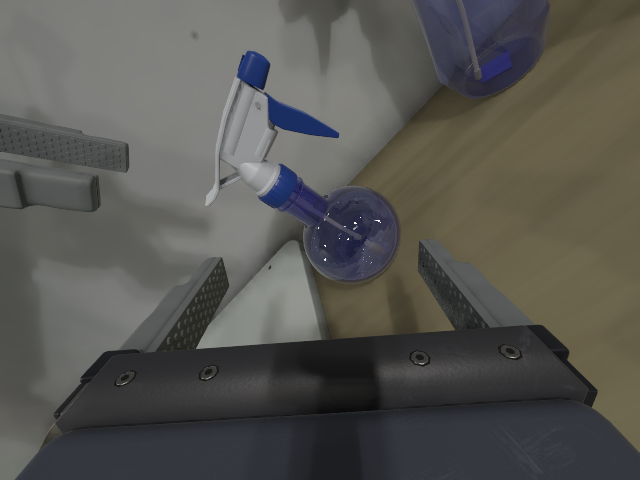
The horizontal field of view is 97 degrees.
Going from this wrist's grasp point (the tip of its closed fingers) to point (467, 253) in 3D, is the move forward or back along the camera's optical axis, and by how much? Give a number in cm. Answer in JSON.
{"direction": "forward", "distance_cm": 4.7}

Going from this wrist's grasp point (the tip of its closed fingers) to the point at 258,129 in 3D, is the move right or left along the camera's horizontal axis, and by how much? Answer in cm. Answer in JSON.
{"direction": "left", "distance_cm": 4.0}

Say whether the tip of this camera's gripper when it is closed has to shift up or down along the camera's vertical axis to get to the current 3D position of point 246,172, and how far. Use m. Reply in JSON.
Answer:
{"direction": "up", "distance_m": 0.060}

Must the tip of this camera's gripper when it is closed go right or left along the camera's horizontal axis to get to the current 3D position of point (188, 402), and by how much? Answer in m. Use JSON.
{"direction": "left", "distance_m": 0.029}

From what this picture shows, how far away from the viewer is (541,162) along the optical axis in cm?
20.0

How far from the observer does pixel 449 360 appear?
0.065 meters

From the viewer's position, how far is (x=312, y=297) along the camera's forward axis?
1.008 ft

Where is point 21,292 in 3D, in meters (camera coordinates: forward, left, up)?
(0.373, 0.393, -0.069)

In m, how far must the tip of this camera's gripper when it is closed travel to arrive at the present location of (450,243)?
0.120

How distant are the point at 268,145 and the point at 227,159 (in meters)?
0.029

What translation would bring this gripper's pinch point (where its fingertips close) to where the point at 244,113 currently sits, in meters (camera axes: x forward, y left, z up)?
(0.011, 0.047, 0.092)

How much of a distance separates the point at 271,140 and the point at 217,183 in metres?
0.047

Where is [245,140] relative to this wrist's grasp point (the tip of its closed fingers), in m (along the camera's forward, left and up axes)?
(0.021, 0.049, 0.078)

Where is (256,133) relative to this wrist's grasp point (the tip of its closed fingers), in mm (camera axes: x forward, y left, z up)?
(20, 42, 83)

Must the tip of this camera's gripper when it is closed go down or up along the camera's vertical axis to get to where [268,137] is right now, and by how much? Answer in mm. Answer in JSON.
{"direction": "up", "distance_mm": 81}

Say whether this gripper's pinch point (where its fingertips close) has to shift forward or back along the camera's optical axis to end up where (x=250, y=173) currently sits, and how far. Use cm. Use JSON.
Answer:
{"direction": "forward", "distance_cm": 3.1}

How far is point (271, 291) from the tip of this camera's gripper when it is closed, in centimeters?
22.6

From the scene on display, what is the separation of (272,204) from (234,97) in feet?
0.240

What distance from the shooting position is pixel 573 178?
0.181 metres

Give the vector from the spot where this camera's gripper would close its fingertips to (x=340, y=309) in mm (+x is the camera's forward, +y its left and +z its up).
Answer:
(119, -20, -56)
